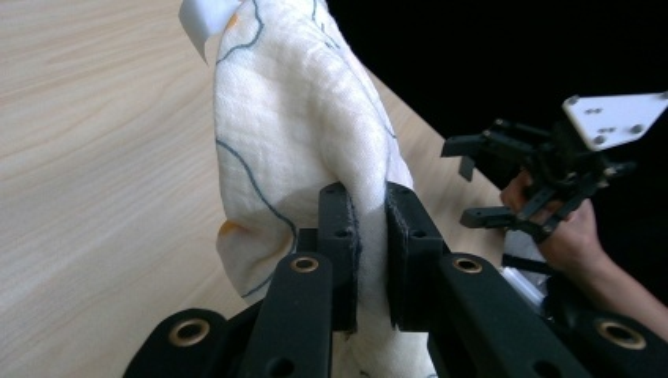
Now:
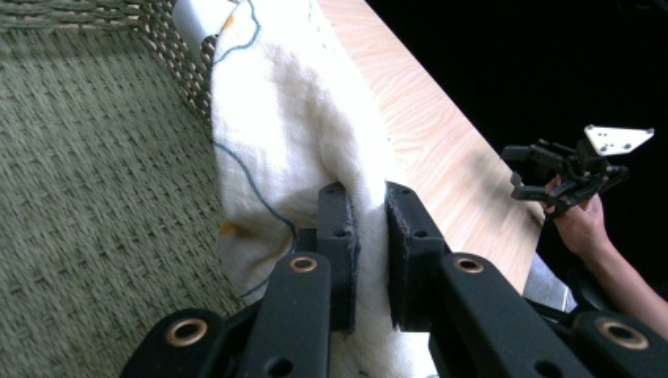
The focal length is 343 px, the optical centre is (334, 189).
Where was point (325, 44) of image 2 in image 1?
moved
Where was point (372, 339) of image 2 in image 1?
moved
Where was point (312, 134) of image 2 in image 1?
moved
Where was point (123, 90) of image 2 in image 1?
out of view
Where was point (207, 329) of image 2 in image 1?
on the gripper
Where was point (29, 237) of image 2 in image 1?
out of view
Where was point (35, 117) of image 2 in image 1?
out of view
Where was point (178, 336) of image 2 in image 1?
on the gripper
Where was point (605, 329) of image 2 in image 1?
on the gripper
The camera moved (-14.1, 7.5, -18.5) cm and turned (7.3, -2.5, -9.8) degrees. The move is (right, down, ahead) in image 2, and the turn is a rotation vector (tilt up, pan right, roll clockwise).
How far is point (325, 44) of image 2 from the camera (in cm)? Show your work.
In image 1: it moved, so can't triangulate
Estimated depth ~ 11.1 cm
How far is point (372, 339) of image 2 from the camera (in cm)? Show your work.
In image 1: it moved, so can't triangulate
Estimated depth ~ 9.2 cm
